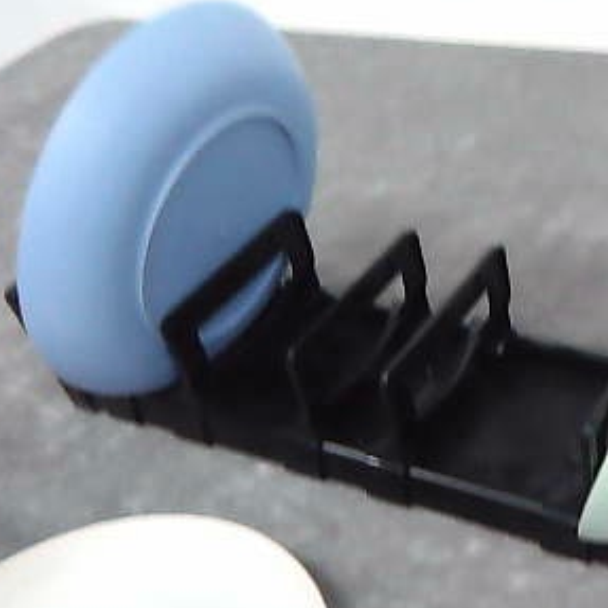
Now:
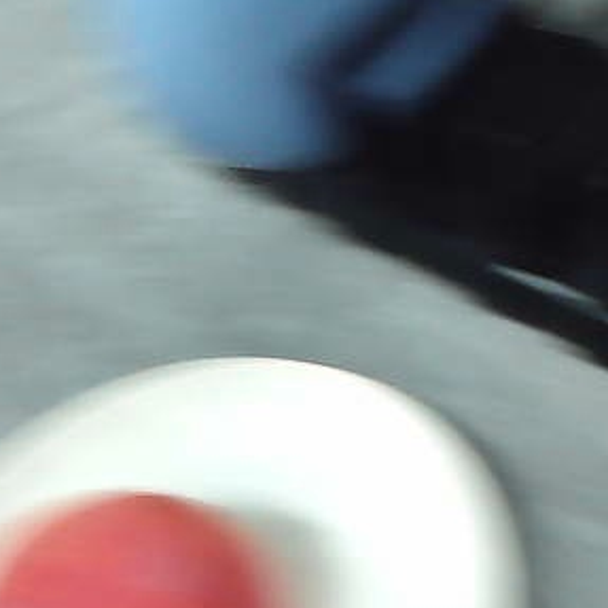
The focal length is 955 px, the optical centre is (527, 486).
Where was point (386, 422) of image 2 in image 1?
[246, 549]
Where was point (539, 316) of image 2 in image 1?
[353, 475]
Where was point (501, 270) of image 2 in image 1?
[324, 445]
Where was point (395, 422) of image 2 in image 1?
[253, 548]
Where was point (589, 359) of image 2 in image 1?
[391, 499]
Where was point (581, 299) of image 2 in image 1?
[380, 457]
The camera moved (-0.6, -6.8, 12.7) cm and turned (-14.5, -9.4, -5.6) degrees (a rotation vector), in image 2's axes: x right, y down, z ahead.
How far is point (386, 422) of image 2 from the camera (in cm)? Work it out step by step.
In image 1: (246, 549)
Lens distortion: small
With the camera's turn undone = (246, 549) rotated by (14.5, 9.4, 5.6) degrees = (414, 287)
Shift in y = 287 - 422 = -135 px
Pixels from centre = 287 - 486 = -199 px
Depth = (focal length * move down - pixels from centre * move ahead) / shift = (955 * (-6.8) - (-199) * 12.7) / (-135) = (-6494 - (-2527.3)) / (-135) = -3966.7 / (-135) = 29.4 cm
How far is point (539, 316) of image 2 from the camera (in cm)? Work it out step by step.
In image 1: (353, 475)
Lens distortion: small
With the camera's turn undone = (353, 475) rotated by (14.5, 9.4, 5.6) degrees = (523, 219)
Shift in y = 219 - 316 = -97 px
Pixels from centre = 219 - 486 = -267 px
Depth = (focal length * move down - pixels from centre * move ahead) / shift = (955 * (-6.8) - (-267) * 12.7) / (-97) = (-6494 - (-3390.9)) / (-97) = -3103.1 / (-97) = 32.0 cm
